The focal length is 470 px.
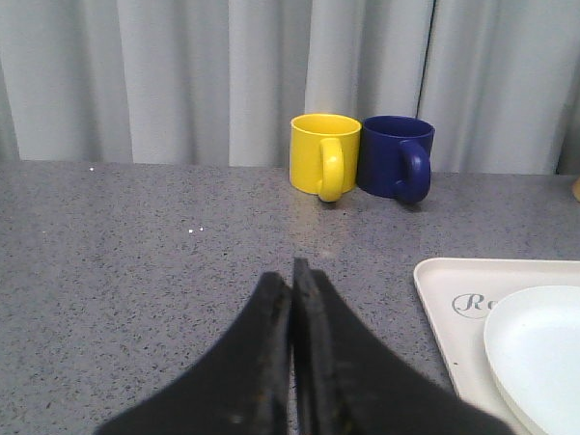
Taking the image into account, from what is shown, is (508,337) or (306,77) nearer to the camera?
(508,337)

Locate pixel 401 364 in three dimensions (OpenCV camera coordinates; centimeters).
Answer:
(1.8, 2.3, 7.6)

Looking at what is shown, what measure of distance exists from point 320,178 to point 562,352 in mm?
302

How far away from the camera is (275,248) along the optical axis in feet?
1.581

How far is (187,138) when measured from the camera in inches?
26.21

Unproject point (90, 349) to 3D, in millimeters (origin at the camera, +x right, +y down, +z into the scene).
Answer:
(-147, 97, 356)

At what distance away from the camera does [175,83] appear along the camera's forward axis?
2.042 ft

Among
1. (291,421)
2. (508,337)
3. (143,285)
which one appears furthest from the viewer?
(143,285)

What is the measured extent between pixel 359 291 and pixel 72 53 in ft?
1.606

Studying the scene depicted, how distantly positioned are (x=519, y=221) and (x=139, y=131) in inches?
19.56

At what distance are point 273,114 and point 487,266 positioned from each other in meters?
0.340

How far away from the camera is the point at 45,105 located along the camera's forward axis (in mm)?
641

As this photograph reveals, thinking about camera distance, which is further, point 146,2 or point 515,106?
point 515,106

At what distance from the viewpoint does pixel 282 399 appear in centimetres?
8.0

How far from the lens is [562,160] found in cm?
67.2

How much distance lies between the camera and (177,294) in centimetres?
41.3

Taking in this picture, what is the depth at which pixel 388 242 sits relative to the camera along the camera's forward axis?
1.633ft

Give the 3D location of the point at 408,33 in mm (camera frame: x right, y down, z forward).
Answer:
(146, -226, 574)

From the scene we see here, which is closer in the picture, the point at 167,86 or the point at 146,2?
the point at 146,2

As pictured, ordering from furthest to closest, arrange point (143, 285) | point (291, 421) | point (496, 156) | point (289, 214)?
1. point (496, 156)
2. point (289, 214)
3. point (143, 285)
4. point (291, 421)

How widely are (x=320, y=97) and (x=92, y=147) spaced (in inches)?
13.41

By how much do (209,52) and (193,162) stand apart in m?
0.158

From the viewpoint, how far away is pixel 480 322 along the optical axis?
1.274ft
